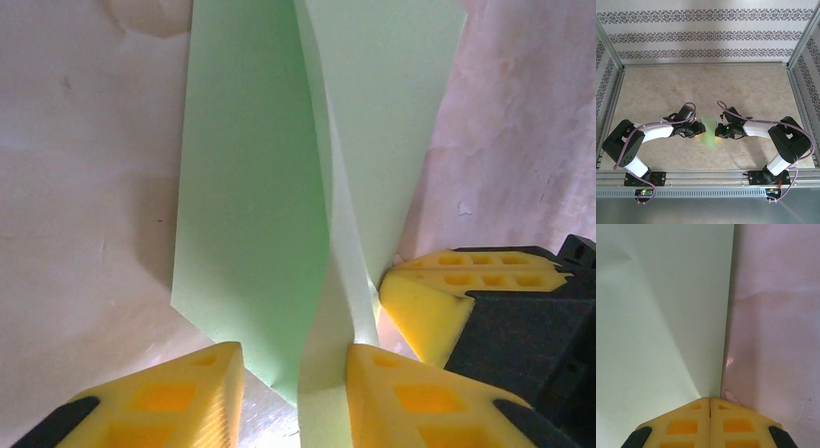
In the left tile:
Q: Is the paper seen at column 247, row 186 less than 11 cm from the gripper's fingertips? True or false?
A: True
